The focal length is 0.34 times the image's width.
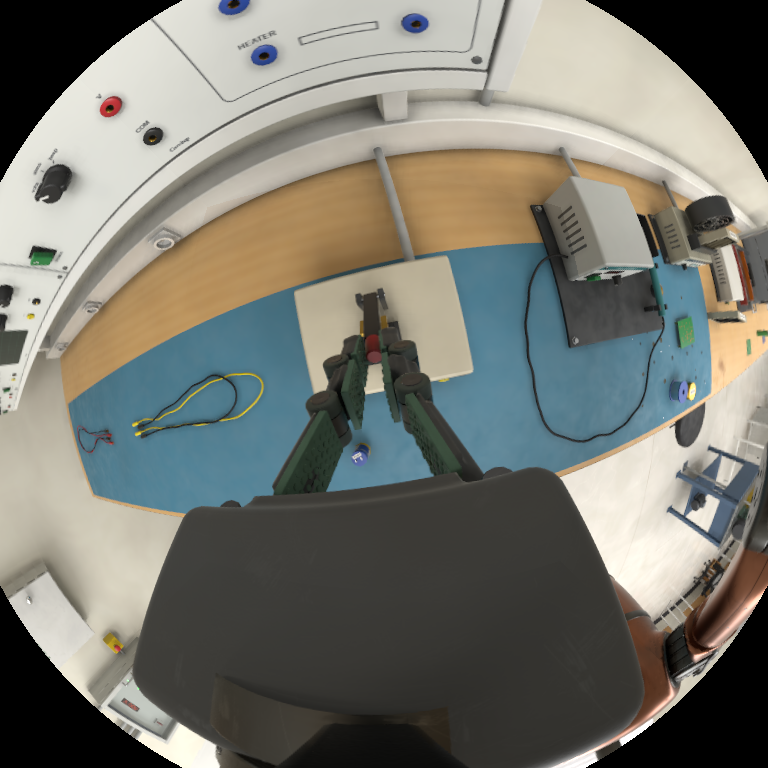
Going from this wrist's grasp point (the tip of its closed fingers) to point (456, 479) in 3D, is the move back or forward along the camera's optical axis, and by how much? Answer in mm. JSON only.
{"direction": "back", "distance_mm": 118}

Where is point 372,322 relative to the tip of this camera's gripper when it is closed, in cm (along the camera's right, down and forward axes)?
(-0.2, -3.3, 3.5)

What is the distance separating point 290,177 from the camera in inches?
14.49

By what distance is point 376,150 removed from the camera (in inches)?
13.20

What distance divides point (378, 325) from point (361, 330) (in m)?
0.021

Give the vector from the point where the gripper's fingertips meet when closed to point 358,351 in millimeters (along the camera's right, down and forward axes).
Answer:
(-9, -4, -8)

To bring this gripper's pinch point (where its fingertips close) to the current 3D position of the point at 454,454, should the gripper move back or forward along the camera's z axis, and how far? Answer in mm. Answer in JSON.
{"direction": "back", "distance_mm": 96}

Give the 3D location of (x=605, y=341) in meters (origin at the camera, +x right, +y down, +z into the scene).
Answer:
(0.433, -0.083, 0.378)

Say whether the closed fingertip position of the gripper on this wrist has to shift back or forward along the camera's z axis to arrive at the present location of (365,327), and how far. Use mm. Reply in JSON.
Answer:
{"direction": "forward", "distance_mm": 32}

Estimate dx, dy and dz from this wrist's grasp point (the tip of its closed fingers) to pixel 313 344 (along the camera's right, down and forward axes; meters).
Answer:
(-0.080, -0.032, 0.141)

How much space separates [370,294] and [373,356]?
0.094 m

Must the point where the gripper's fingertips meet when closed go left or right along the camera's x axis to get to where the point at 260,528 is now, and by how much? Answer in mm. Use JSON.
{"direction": "left", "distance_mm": 18}

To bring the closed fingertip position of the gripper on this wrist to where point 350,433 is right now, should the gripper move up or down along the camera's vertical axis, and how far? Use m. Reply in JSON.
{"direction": "down", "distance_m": 0.040}

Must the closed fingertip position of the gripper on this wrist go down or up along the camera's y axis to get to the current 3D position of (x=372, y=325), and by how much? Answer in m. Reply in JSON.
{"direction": "up", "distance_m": 0.030}

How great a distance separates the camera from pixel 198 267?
421mm

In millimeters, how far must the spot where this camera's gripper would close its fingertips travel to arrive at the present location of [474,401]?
292

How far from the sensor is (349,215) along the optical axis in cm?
39.1

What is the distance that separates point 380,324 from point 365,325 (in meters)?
0.012

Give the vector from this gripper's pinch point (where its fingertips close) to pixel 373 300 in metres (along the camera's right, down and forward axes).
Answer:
(-0.003, -0.061, 0.063)

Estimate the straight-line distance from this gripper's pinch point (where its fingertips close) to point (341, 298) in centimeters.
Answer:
16.4
